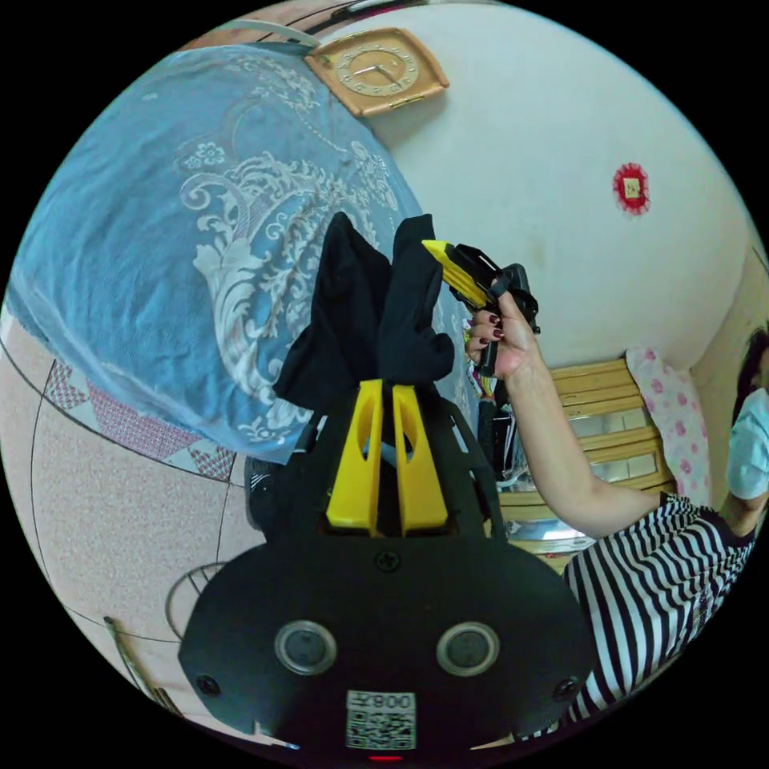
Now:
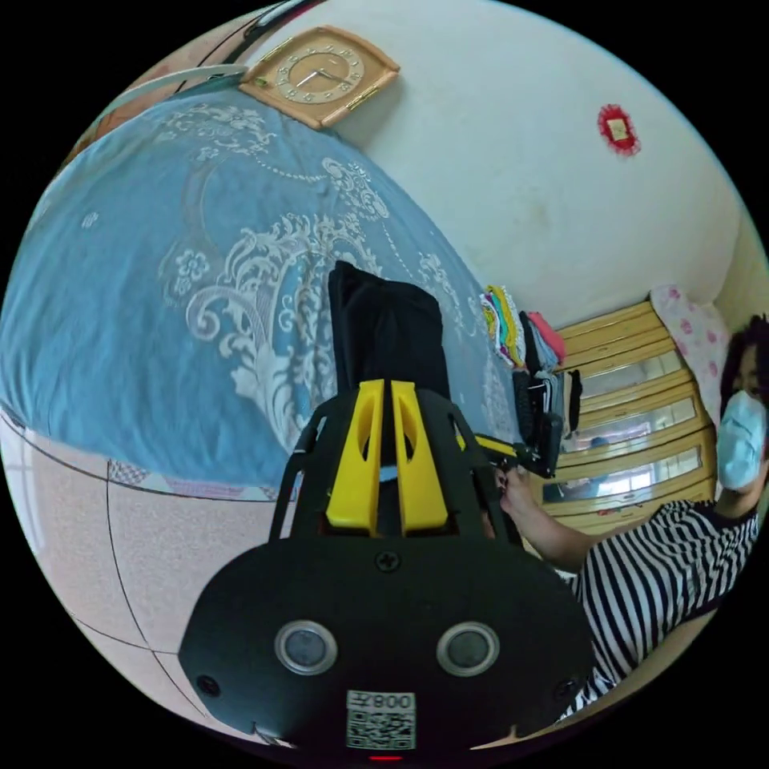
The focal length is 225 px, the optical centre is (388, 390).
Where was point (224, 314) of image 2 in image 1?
[217, 198]
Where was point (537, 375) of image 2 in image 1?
[504, 408]
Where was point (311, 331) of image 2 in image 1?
[295, 252]
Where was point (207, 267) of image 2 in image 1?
[221, 160]
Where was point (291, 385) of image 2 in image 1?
[255, 287]
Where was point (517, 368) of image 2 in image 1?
[485, 398]
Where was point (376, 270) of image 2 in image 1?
[373, 242]
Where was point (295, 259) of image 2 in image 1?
[302, 193]
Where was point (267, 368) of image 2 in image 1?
[236, 260]
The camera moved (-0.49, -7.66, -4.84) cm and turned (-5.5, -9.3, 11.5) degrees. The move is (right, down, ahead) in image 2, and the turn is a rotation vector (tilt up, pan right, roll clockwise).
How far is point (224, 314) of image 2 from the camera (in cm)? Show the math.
Match in image 1: (217, 198)
Lens distortion: too large to triangulate
Estimated depth ≈ 17.7 cm
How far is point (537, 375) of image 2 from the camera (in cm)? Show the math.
Match in image 1: (504, 408)
Lens distortion: too large to triangulate
Estimated depth ≈ 108.9 cm
